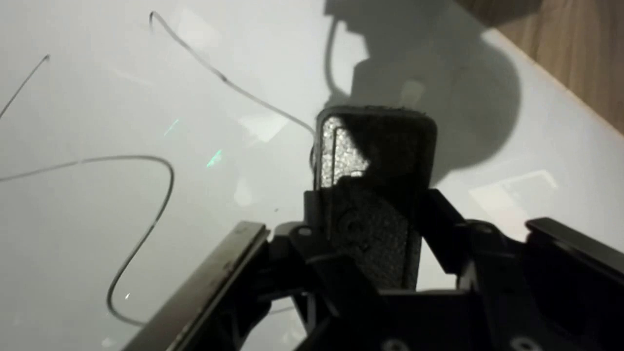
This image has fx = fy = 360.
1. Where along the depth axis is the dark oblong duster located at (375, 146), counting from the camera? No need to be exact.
6 inches
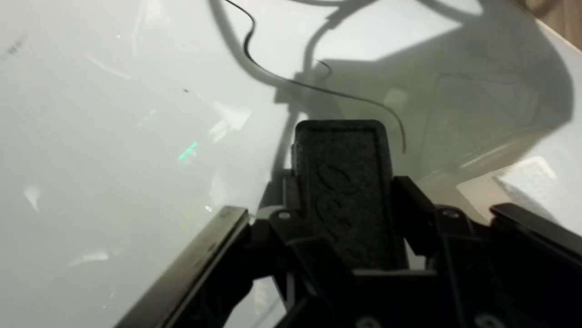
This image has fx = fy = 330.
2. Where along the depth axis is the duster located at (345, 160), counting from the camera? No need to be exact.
7 inches
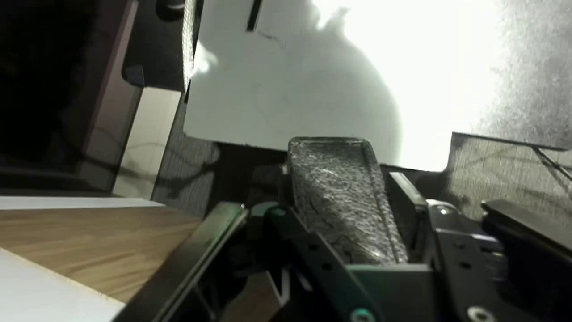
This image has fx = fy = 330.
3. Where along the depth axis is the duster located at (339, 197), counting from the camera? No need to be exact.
6 inches
